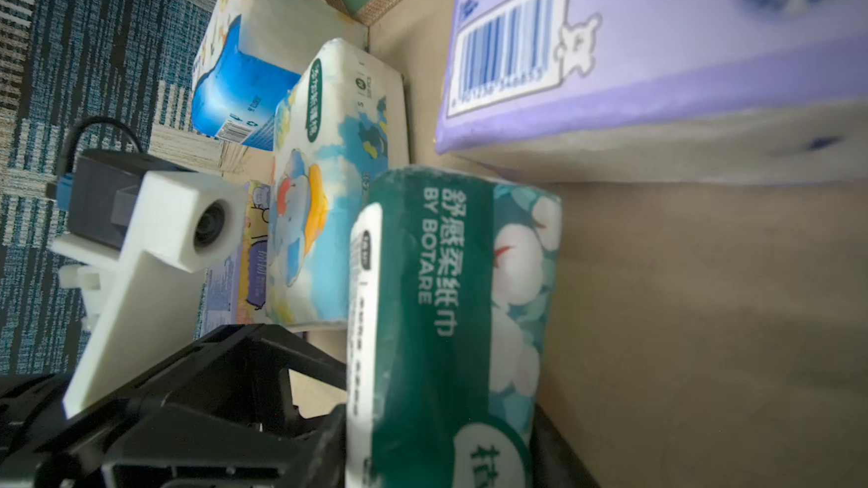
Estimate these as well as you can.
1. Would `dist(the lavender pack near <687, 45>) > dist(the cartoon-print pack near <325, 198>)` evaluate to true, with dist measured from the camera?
No
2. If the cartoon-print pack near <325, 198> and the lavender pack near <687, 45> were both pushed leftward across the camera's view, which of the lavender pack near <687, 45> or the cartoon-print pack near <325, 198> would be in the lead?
The cartoon-print pack
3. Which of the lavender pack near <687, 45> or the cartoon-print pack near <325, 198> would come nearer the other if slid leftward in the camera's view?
The lavender pack
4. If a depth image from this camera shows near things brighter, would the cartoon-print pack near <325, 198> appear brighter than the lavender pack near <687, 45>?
No
